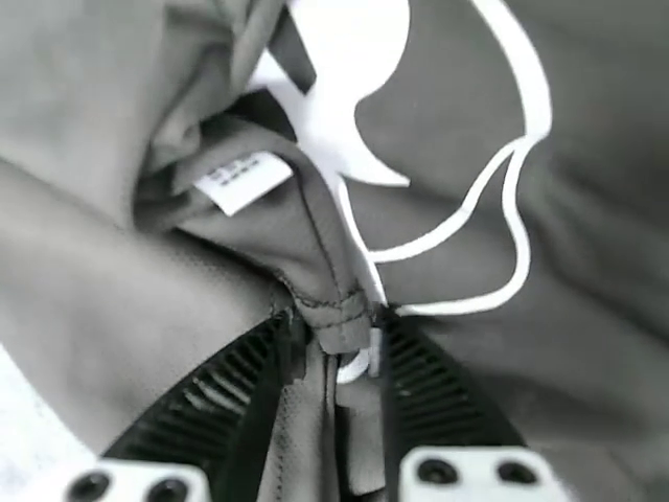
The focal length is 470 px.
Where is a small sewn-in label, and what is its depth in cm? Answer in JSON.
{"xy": [241, 178], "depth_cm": 13.9}
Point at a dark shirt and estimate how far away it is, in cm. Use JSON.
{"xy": [586, 187], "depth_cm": 11.5}
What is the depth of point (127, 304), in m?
0.172
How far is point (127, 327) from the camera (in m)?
0.176
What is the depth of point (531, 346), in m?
0.175
